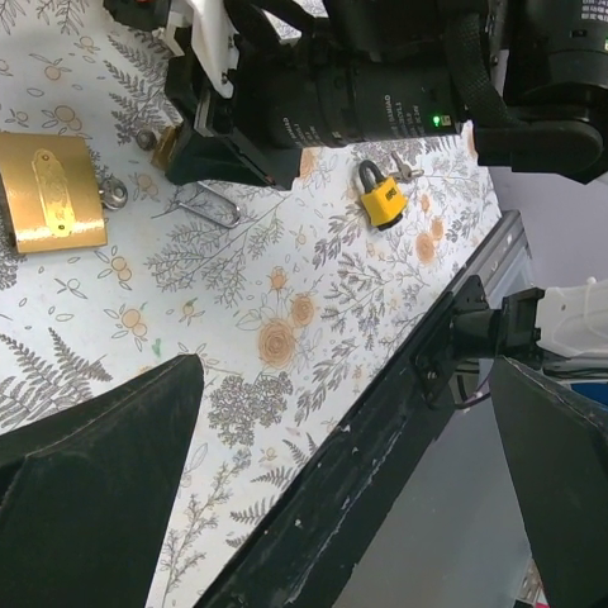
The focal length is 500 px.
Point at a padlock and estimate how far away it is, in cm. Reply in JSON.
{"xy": [50, 196], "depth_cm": 27.9}
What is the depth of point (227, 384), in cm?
38.4
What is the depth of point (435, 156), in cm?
63.5
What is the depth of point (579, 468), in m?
0.09
